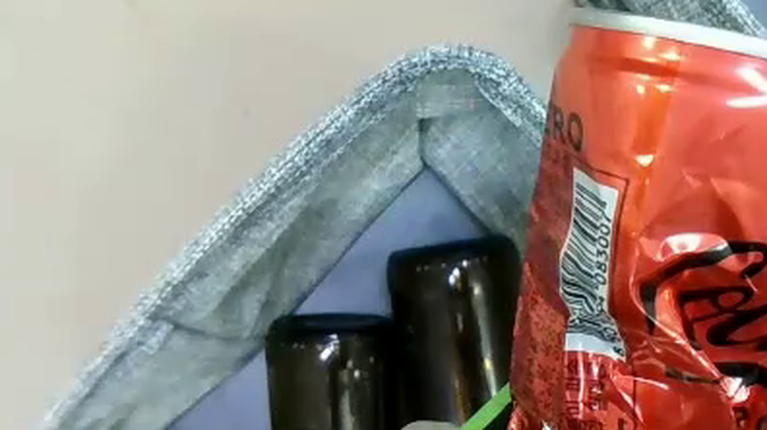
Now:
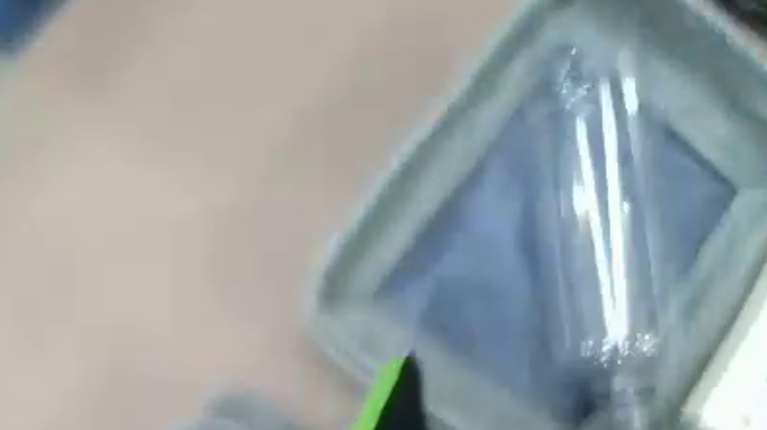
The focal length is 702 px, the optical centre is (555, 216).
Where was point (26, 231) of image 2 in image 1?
out of view
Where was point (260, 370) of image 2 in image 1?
hidden
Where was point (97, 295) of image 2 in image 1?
out of view
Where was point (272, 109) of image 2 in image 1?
out of view
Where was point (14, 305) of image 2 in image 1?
out of view
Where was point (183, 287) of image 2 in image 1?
out of view
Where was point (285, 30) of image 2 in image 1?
out of view
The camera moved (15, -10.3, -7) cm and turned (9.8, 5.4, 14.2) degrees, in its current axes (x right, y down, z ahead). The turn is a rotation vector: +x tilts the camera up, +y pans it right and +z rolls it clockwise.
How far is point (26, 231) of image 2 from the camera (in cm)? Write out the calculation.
Same point in image 1: out of view, so can't triangulate
Depth ≈ 34.8 cm
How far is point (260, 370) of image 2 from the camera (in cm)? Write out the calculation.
Same point in image 1: hidden, so can't triangulate
Depth ≈ 37.3 cm
